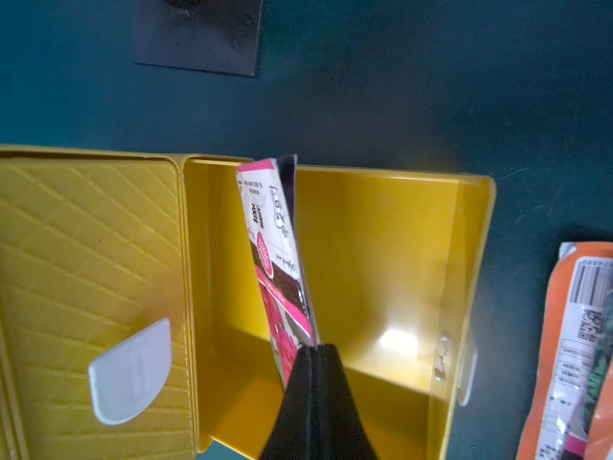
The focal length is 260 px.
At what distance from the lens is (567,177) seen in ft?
0.441

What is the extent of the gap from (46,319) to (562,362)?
0.244m

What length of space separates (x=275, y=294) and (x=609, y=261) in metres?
0.166

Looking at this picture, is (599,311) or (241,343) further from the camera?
(241,343)

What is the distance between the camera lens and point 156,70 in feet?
0.771

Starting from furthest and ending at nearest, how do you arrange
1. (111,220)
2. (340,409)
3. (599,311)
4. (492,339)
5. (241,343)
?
(241,343), (492,339), (599,311), (111,220), (340,409)

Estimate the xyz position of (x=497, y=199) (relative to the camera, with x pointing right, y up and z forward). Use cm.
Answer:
(11.0, 1.7, 14.8)

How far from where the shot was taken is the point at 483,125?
0.144m

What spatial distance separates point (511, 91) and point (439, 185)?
0.057 m

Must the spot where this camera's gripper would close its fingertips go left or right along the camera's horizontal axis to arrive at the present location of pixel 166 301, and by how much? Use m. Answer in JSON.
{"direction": "left", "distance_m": 0.080}

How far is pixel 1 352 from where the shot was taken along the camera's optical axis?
3.26 inches

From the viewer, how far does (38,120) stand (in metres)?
0.333

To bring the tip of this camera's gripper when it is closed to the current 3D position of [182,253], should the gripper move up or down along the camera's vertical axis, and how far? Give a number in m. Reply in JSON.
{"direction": "up", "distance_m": 0.036}

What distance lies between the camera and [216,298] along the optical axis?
0.243 metres

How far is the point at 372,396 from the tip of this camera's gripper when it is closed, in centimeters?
13.7

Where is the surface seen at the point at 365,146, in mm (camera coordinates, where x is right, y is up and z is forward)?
(40, 53, 172)

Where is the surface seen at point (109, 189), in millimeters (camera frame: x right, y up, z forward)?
(-82, 16, 106)

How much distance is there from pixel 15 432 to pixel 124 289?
0.051 meters

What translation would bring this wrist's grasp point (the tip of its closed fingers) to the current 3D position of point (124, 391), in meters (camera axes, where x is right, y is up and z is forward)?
(-0.082, -0.017, 0.015)

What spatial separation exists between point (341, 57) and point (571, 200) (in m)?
0.152

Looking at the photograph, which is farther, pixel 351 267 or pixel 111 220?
pixel 351 267

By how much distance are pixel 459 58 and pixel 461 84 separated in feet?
0.045

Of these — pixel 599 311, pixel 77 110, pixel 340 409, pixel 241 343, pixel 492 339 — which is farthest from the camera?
pixel 77 110

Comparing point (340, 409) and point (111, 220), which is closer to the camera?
point (340, 409)

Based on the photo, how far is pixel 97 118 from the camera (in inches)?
11.06

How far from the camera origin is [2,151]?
0.078 meters

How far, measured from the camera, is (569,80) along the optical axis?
0.127 m
